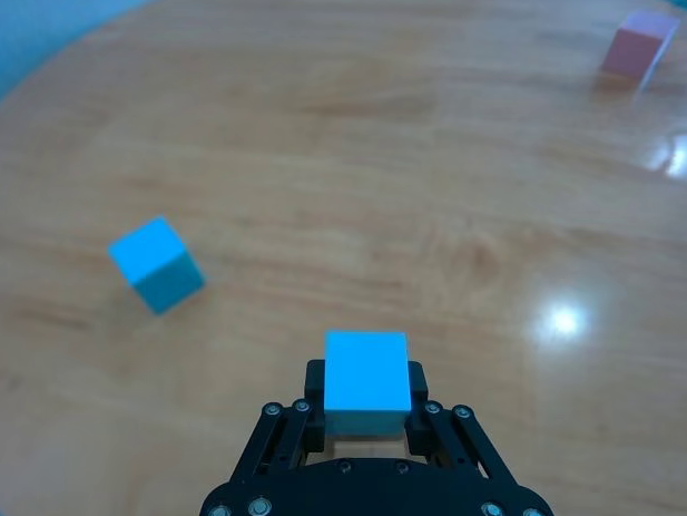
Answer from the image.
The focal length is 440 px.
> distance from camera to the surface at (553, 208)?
Depth: 250mm.
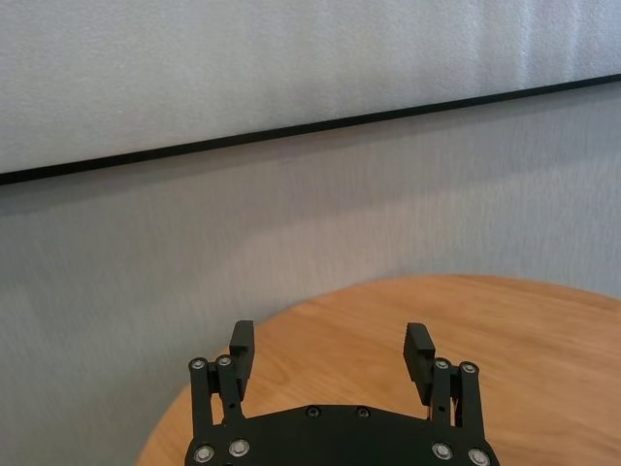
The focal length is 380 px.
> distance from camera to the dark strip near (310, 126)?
Depth: 464mm.
